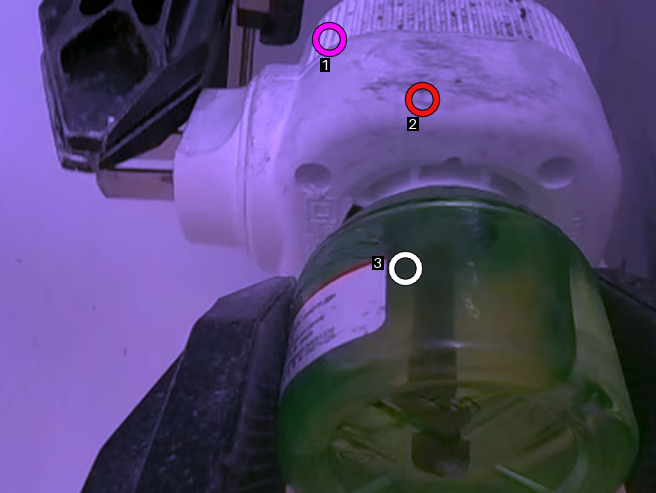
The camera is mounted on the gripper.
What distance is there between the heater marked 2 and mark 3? 27 millimeters
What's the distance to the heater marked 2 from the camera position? 91 millimeters
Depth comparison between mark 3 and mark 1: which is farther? mark 1
